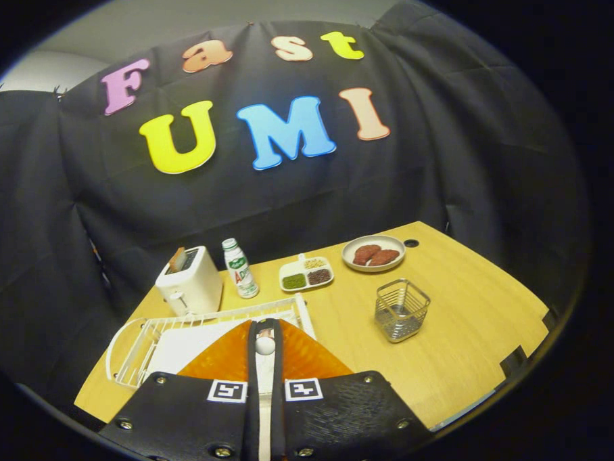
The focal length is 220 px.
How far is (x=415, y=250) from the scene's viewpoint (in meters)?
0.643

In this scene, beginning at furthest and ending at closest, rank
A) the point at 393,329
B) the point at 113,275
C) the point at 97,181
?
the point at 113,275 → the point at 97,181 → the point at 393,329

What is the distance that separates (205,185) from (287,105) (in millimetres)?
498

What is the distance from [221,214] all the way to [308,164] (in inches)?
16.18

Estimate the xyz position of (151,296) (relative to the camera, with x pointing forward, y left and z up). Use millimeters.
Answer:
(624, 554, -277)

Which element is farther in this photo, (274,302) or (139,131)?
(139,131)

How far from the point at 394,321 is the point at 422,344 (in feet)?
0.268

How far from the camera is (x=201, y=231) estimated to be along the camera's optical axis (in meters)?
0.794

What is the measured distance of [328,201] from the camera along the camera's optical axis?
0.899m

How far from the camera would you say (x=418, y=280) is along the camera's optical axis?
1.620 feet

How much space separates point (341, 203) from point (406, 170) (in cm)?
38.1

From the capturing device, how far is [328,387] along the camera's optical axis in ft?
0.206

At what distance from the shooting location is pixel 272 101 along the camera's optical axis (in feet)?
2.430

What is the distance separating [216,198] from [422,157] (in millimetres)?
964

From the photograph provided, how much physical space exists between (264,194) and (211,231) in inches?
10.48

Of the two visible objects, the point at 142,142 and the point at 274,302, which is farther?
the point at 142,142

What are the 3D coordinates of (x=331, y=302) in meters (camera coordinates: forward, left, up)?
(0.492, -0.063, -0.192)

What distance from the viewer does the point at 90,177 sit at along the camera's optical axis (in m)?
0.580

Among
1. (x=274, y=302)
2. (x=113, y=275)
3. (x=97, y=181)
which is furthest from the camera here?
(x=113, y=275)

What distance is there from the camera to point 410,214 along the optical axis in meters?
0.998

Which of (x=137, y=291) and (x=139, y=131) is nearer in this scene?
(x=139, y=131)

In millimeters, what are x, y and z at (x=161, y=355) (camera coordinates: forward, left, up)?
(341, 311, -327)

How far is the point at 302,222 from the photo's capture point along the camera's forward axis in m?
0.893
